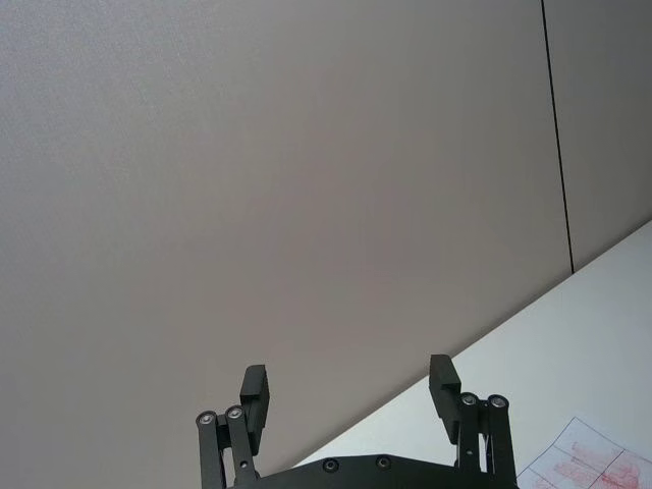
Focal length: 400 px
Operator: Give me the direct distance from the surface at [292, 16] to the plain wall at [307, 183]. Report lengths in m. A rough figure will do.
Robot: Roughly 0.14 m in a straight line.
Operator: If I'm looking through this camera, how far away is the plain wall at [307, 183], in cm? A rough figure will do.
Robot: The plain wall at [307, 183] sits about 35 cm away.
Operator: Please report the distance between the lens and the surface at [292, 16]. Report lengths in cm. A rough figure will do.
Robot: Roughly 32 cm from the viewpoint.
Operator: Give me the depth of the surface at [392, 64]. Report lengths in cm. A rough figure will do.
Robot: 37 cm or so.
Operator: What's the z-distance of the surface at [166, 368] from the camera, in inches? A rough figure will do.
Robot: That's 13 in.
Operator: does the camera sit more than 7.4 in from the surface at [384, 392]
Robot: yes
